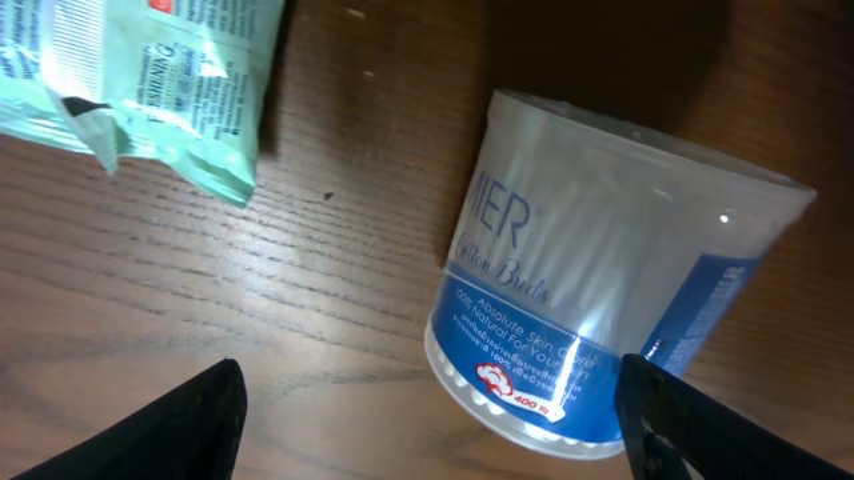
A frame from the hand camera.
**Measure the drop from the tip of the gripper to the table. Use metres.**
0.082 m

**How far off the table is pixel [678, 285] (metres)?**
0.066 m

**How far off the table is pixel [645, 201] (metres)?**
0.063 m

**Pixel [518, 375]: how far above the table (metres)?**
0.059 m

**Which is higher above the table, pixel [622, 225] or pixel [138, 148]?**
pixel [622, 225]

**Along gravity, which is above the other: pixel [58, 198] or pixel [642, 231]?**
pixel [642, 231]

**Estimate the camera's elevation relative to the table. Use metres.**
0.154 m

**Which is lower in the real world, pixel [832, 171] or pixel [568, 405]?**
pixel [832, 171]

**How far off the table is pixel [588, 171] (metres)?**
0.057 m

